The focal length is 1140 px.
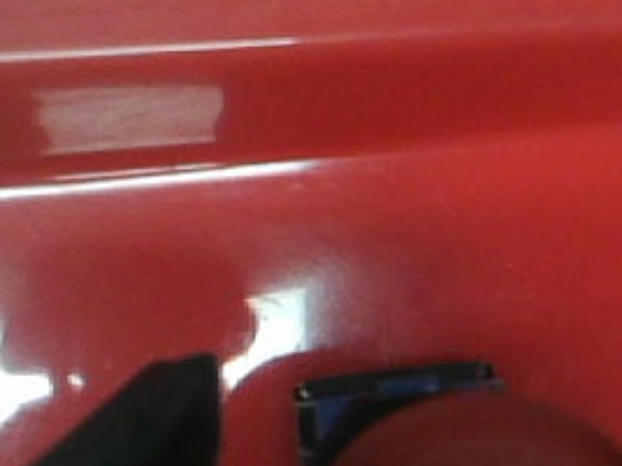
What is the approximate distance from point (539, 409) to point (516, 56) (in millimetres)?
80

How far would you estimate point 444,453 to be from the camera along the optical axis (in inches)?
3.99

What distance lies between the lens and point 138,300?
0.614 feet

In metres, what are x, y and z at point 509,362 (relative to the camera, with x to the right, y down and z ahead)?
(0.034, 0.022, 0.192)

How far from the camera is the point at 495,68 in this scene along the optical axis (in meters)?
0.175

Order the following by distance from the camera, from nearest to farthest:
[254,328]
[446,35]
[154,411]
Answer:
[154,411] < [446,35] < [254,328]

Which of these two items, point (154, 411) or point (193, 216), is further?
point (193, 216)

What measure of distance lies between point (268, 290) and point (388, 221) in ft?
0.077

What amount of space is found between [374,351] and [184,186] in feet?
0.136

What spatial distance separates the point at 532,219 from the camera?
0.646 feet

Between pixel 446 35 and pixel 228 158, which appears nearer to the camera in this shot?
pixel 446 35

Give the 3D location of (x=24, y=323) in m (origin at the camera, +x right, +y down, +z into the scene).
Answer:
(-0.044, 0.014, 0.184)

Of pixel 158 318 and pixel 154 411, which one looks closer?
pixel 154 411

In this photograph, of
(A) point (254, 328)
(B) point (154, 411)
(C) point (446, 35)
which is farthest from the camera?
(A) point (254, 328)

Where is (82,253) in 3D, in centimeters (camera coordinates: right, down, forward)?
(-3.6, 0.3, 18.7)

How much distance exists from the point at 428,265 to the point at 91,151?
2.27 inches

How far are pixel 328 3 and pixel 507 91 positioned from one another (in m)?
0.036

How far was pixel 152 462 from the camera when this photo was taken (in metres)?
0.099

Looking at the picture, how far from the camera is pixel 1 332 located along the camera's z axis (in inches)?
7.24

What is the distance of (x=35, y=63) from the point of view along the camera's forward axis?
0.160m

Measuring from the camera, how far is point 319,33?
16.5 cm

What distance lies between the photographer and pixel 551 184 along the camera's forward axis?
7.80 inches
